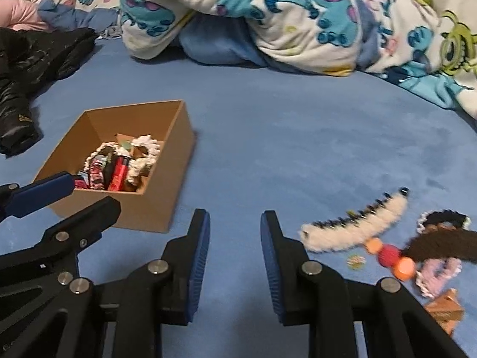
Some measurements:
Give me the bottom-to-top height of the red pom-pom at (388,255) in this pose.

1.7 cm

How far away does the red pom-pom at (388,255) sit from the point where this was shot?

22.5 cm

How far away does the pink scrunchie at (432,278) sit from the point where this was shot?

17.9 cm

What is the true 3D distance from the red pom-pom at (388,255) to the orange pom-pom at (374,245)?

2.4 cm

